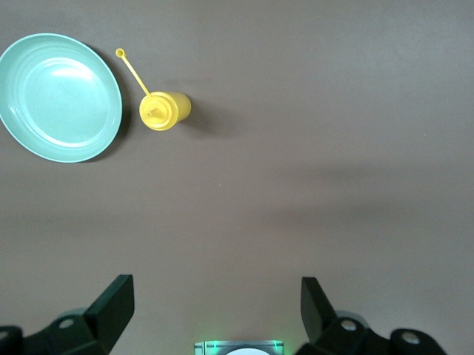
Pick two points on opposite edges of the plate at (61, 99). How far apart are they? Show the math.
Real size: about 19.7 cm
Edges: (61, 35), (61, 161)
Size in pixels = 161 - 35 = 126 px
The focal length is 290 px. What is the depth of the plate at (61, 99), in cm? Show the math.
Depth = focal length * real size / size in pixels = 290 * 19.7 / 126 = 45.3 cm
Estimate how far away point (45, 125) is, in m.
0.48
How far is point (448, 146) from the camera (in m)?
0.52
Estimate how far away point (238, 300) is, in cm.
59.7
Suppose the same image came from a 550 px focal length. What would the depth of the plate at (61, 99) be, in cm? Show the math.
Depth = focal length * real size / size in pixels = 550 * 19.7 / 126 = 86.0 cm
